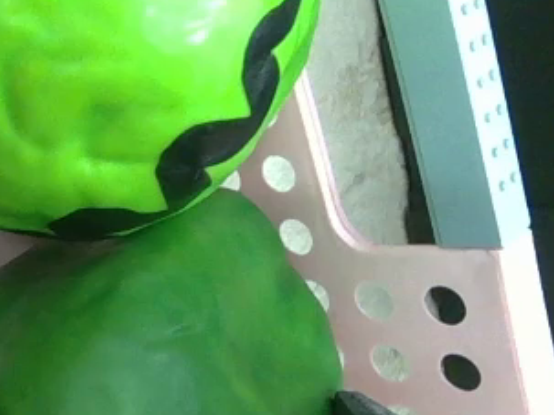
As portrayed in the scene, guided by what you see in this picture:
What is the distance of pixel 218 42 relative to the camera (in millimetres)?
105

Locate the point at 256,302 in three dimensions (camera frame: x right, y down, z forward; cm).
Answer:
(-0.4, 1.5, 13.1)

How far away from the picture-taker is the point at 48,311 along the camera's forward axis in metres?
0.11

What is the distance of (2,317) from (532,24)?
16.1 cm

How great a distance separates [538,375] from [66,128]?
0.344 feet

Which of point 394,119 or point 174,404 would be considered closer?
point 174,404

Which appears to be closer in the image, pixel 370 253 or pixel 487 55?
pixel 487 55

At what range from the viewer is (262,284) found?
0.443 feet

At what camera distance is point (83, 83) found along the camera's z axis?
9.9 centimetres

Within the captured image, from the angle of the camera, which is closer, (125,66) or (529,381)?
(125,66)

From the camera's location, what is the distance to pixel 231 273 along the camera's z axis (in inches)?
5.09

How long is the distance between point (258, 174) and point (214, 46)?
0.223 ft

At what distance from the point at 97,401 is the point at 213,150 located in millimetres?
38

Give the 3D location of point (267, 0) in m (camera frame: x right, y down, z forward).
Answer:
(-0.002, -0.028, 0.110)

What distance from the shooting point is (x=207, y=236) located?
0.429 feet

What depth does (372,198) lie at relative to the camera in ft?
0.54

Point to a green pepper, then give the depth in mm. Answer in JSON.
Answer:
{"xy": [121, 408], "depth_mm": 103}

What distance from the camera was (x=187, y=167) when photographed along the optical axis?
0.11 meters
